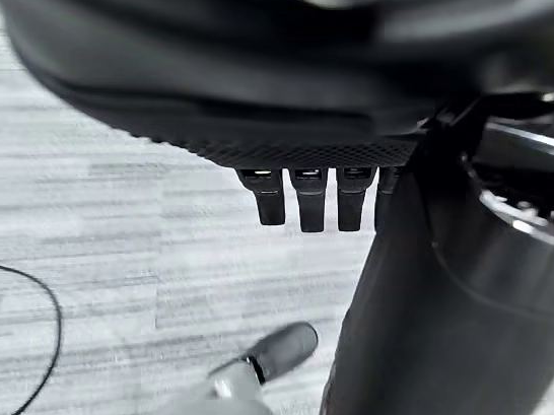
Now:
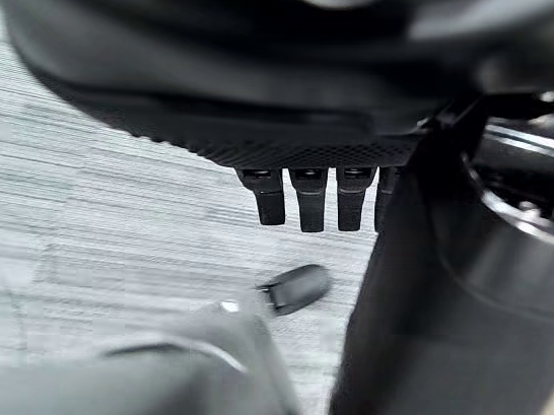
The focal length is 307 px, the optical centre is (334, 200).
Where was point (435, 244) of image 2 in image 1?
on the gripper
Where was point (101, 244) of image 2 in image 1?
[219, 280]
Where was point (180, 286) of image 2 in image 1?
[297, 304]
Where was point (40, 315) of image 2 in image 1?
[183, 357]
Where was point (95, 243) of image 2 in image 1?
[214, 281]
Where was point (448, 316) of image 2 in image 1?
on the gripper
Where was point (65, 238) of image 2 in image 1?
[187, 283]
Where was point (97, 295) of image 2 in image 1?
[228, 328]
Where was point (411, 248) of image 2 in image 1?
on the gripper
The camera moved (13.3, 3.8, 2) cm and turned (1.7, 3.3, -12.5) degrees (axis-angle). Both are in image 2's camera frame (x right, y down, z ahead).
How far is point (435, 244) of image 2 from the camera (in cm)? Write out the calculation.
In image 1: it moves with the camera, so can't triangulate
Depth ≈ 6.1 cm
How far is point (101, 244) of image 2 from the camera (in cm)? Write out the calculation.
In image 1: (219, 280)
Lens distortion: small
With the camera's turn undone = (219, 280) rotated by (-1.7, -3.3, 12.5) degrees = (181, 262)
Shift in x = 181 - 101 = 80 px
Pixels from centre = 181 - 334 = -153 px
Depth = (focal length × move right - pixels from centre × move ahead) / shift = (307 × 13.3 - (-153) × 2) / 80 = (4083.1 - (-306)) / 80 = 4389.1 / 80 = 54.9 cm
